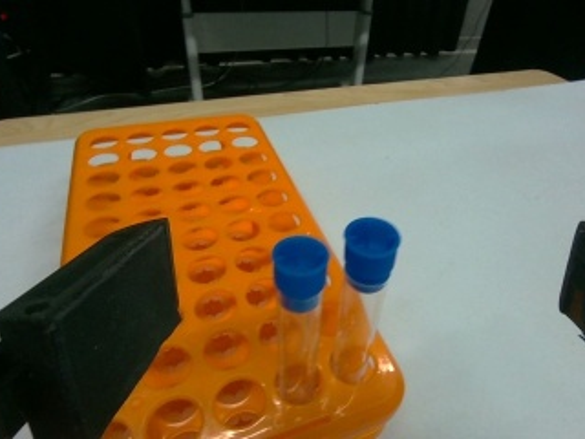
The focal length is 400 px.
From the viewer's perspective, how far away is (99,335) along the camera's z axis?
0.219ft

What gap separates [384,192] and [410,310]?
0.119 metres

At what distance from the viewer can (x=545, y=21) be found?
3.737 feet

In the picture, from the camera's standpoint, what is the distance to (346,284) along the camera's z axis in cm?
12.6

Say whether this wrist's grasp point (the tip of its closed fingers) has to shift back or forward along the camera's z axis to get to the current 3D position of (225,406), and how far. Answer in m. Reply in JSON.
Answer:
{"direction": "forward", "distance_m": 0.034}

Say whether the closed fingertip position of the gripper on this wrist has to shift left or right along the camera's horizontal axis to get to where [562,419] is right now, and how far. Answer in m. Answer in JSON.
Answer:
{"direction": "right", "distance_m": 0.114}

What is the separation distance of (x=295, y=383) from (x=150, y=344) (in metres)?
0.078

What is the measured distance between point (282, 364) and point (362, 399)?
34 mm

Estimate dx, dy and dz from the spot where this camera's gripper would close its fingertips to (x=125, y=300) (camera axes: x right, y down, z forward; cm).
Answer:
(-5.0, 0.7, -3.9)

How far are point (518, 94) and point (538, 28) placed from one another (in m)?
0.914

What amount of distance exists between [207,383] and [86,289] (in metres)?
0.100

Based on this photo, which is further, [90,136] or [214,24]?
[214,24]

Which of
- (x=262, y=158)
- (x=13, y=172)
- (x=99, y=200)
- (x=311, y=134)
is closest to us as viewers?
(x=99, y=200)

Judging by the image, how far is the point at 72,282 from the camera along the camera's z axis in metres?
0.066

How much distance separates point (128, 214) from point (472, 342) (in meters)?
0.205

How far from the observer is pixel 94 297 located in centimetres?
6.6

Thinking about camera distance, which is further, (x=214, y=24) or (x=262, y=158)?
(x=214, y=24)

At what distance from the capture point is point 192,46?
158.8cm

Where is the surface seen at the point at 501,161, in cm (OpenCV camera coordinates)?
(20.7, -5.7, 37.3)

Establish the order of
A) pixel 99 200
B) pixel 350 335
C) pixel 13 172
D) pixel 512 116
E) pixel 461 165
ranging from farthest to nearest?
pixel 512 116
pixel 461 165
pixel 13 172
pixel 99 200
pixel 350 335

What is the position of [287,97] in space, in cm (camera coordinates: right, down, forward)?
(-0.5, -15.4, 50.5)

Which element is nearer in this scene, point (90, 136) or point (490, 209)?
point (90, 136)

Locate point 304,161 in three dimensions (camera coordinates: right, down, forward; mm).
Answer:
(11, -52, 359)

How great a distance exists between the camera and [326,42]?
181.9 centimetres

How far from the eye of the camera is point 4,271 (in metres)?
0.254

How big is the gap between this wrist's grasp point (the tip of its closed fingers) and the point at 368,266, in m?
0.006

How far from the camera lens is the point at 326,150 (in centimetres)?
37.3
